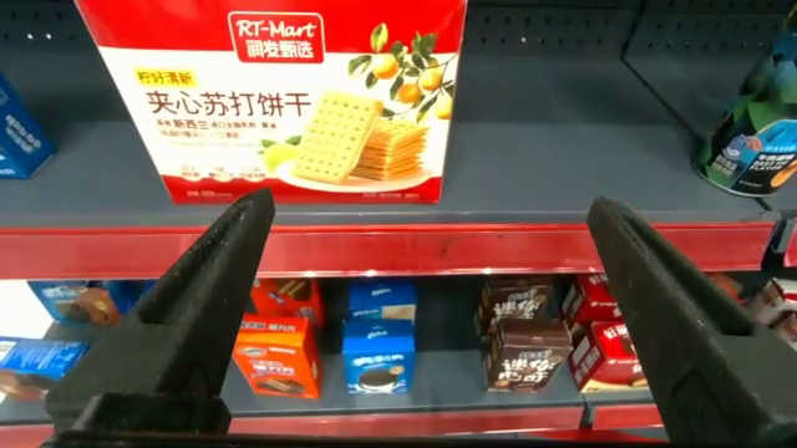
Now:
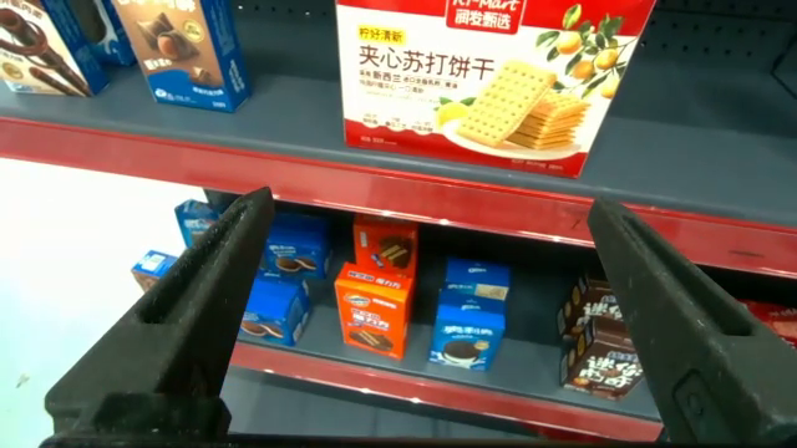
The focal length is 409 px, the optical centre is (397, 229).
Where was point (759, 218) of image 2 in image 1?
hidden
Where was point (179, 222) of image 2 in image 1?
[36, 292]
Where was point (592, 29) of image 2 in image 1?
[405, 49]
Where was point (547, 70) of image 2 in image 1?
[370, 97]
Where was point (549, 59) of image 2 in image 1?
[369, 85]
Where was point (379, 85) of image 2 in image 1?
[185, 134]
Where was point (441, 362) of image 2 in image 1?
[361, 393]
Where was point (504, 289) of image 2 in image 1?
[412, 306]
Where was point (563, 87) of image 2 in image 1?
[393, 114]
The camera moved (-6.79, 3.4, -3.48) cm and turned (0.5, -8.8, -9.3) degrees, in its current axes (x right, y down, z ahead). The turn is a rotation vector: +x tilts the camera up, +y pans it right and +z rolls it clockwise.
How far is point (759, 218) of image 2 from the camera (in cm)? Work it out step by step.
Same point in image 1: hidden, so can't triangulate
Estimated depth ~ 31.0 cm
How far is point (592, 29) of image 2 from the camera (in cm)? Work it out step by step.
Same point in image 1: (405, 49)
Lens distortion: small
Without the rotation = (405, 49) rotated by (-0.5, 8.8, 9.3) degrees = (498, 58)
Disparity in x = 498 - 592 = -94 px
Pixels from centre = 498 - 397 = 101 px
Depth = (focal length * move right - pixels from centre * move ahead) / disparity = (409 * (-6.79) - 101 * (-3.48)) / (-94) = (-2777.11 - (-351.48)) / (-94) = -2425.63 / (-94) = 25.8 cm
